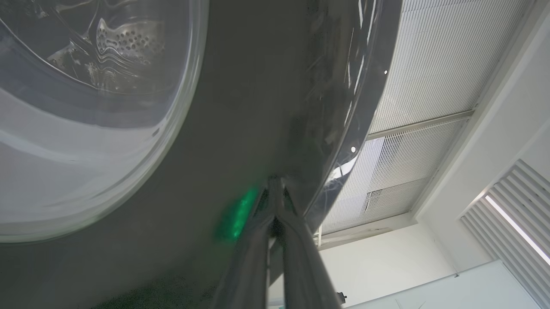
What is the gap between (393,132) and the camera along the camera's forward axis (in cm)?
170.8

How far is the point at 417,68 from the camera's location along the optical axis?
1.361 meters

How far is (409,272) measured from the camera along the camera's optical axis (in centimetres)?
209.3

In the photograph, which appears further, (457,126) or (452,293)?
(457,126)

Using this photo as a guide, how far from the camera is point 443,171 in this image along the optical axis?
202.9 cm

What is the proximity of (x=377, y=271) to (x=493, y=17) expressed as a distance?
2.304m

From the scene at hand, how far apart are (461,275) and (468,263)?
118.5 centimetres

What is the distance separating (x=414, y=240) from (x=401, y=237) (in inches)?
4.78

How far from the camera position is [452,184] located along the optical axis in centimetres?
200.2

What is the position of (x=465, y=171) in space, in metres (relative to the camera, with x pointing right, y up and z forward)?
(1.735, -0.202, 1.856)

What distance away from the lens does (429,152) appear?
1.940 meters

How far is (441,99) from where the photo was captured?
1.547 metres

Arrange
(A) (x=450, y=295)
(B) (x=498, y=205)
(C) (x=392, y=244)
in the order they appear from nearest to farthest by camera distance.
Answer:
1. (A) (x=450, y=295)
2. (B) (x=498, y=205)
3. (C) (x=392, y=244)

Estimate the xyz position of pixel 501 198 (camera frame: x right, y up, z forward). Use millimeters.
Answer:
(1862, -406, 1632)

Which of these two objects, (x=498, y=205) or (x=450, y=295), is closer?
(x=450, y=295)

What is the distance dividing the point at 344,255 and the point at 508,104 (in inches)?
78.09

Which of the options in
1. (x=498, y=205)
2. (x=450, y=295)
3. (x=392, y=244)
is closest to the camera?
(x=450, y=295)

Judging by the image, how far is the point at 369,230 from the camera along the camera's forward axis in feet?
8.317

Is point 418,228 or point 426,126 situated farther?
point 418,228

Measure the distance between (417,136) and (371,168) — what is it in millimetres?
472

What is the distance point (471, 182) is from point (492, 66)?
3.282 feet

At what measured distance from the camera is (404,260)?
2.184 metres

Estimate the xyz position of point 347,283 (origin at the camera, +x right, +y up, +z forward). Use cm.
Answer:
(75.4, -137.2, 212.2)
